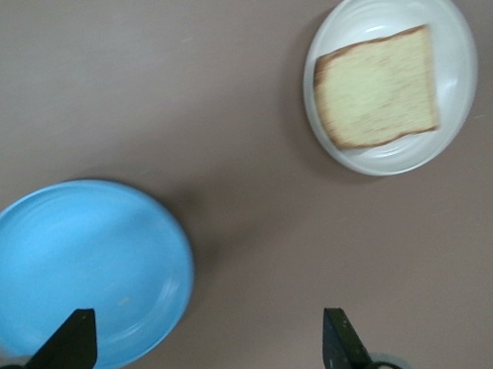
- Would the part of the blue plate near (x=80, y=243) survive a crop that discards the right half of the image?
- yes
- Which vertical line of a 3x3 composition grid lies closer to the blue plate near (x=80, y=243): right or left?
- left
